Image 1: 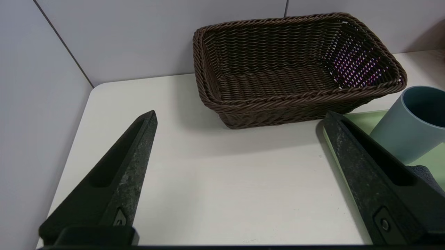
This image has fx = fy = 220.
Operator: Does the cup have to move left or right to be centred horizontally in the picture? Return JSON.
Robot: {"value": "left"}
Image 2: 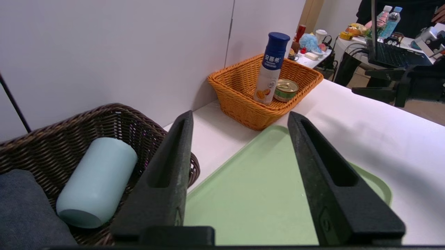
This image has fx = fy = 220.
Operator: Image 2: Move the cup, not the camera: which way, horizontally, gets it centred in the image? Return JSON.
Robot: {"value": "right"}
